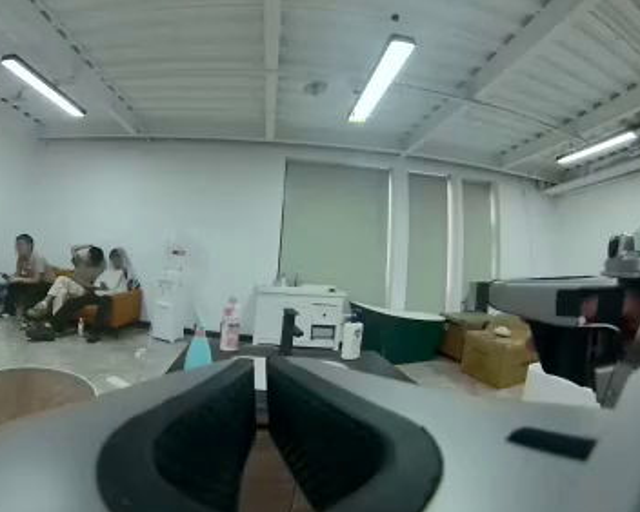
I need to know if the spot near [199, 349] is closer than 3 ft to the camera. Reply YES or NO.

YES.

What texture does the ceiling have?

Ridged, with parallel lines

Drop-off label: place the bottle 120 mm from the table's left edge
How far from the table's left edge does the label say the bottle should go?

120 mm

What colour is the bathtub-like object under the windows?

Dark green

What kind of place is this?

It is a large indoor room with white walls and people sitting on a couch.

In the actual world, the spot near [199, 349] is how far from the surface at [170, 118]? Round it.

Best guess: 11 ft.

